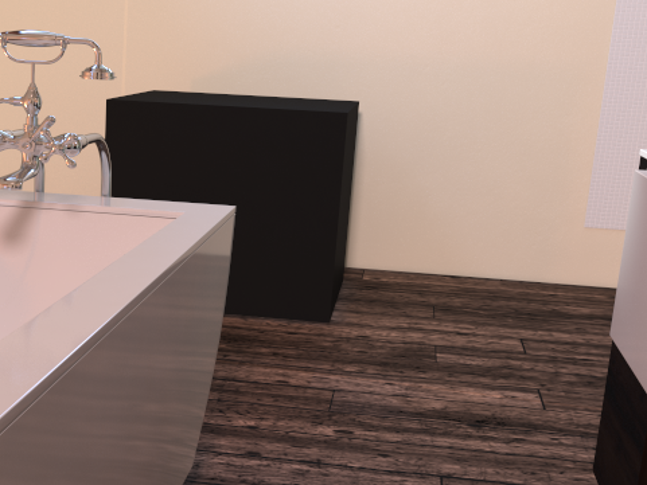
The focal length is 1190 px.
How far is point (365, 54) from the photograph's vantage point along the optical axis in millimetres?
5289

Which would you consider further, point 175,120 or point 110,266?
point 175,120

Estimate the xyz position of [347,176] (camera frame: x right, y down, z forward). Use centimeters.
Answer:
(9, -25, 466)

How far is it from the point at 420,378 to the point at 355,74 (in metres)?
1.95

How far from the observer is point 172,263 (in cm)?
194

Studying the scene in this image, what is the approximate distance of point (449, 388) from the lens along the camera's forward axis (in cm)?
366

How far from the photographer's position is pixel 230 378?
3.59 metres

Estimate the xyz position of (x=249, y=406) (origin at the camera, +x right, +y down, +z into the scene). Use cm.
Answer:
(-21, 46, 333)

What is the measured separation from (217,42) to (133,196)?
1.24 metres

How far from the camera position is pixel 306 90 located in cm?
534

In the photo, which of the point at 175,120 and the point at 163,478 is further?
the point at 175,120

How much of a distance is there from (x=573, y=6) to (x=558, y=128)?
511 mm

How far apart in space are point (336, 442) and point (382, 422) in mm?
233

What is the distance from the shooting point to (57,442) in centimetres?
134

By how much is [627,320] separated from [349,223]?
362 centimetres

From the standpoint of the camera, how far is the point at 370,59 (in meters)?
5.29

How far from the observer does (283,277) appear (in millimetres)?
4355

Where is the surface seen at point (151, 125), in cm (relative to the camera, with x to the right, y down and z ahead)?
(-62, -42, 429)

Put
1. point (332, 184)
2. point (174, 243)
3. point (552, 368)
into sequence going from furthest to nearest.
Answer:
point (332, 184), point (552, 368), point (174, 243)

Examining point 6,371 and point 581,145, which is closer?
point 6,371

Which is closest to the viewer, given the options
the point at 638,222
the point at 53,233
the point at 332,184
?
the point at 638,222

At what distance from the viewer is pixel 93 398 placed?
1.49 metres

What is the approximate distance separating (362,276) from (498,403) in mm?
1812
